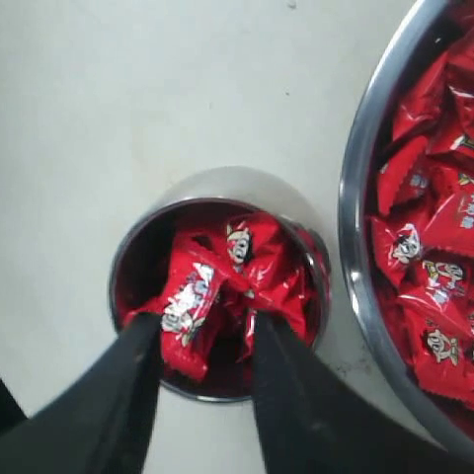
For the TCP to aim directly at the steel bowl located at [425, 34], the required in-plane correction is 7.2 centimetres to the right and 7.2 centimetres up.
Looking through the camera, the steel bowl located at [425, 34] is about 16.1 centimetres away.
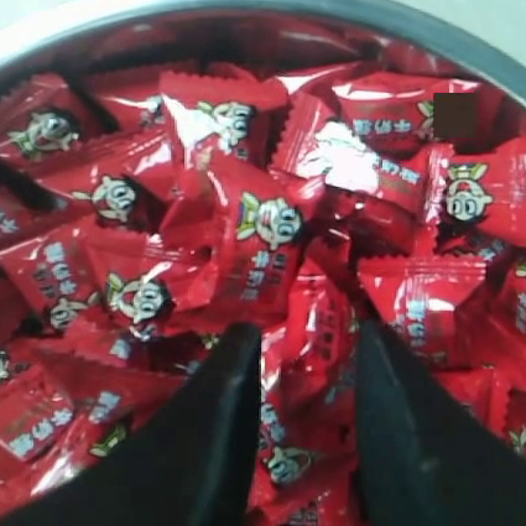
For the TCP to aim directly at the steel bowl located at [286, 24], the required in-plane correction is 0.6 centimetres to the left and 6.1 centimetres up.
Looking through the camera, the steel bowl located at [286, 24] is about 15.3 centimetres away.
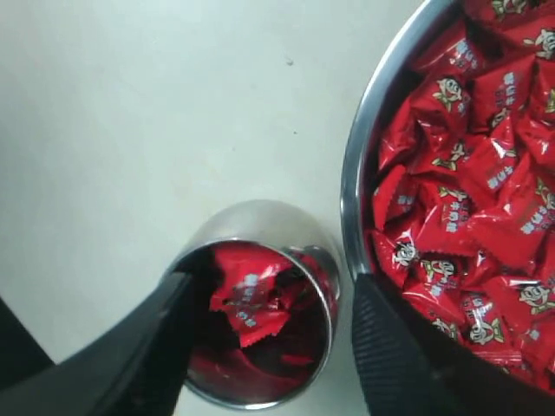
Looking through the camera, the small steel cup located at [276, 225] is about 17.7 centimetres away.
